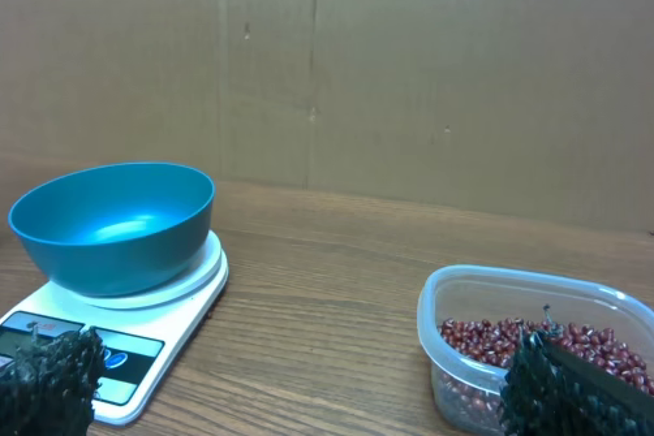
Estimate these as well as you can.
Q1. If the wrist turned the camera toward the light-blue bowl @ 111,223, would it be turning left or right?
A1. Left

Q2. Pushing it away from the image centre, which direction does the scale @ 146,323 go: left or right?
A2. Left

